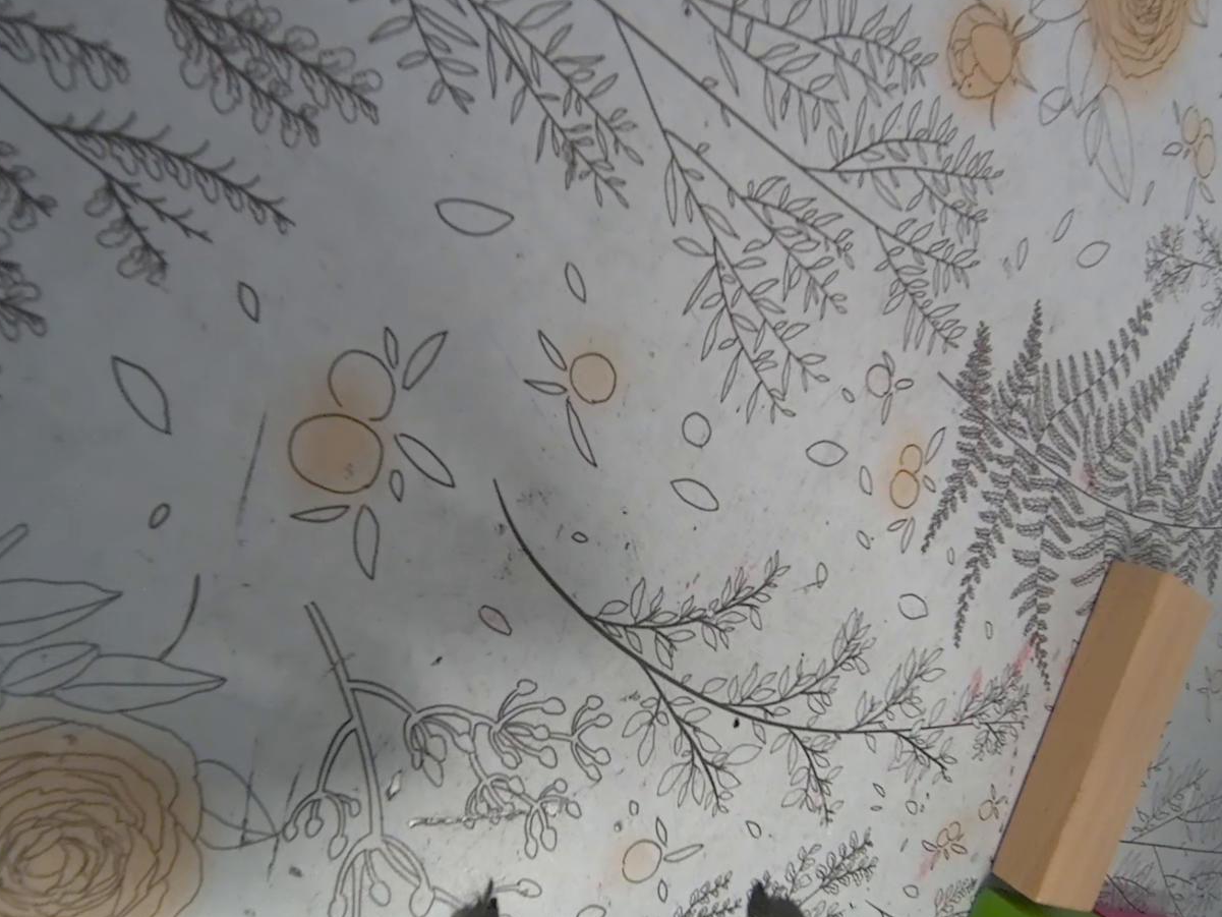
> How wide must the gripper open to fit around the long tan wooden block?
2.9 centimeters
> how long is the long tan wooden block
8.7 centimeters
